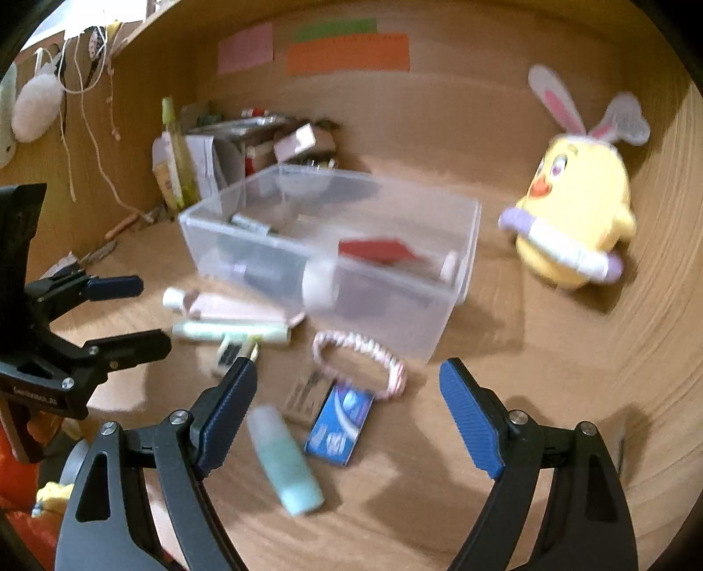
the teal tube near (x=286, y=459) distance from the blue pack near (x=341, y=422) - 0.041 m
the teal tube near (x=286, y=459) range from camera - 0.129 m
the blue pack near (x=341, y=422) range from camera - 0.151 m
